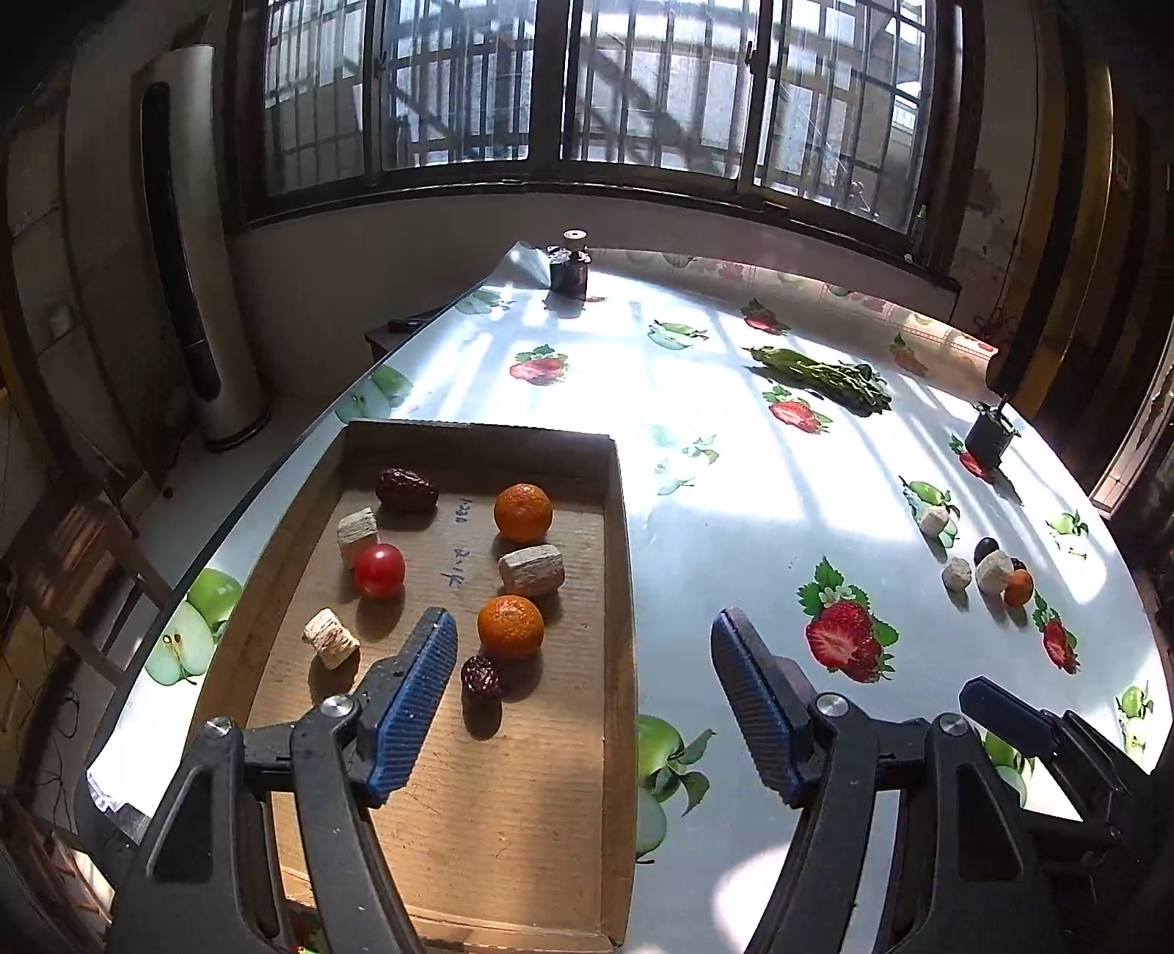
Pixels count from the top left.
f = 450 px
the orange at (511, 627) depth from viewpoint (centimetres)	21
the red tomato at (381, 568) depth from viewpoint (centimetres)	22
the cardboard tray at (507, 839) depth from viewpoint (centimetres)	15
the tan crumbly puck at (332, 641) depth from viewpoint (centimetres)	19
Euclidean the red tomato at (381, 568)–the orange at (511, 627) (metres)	0.08
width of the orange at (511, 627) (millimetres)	32
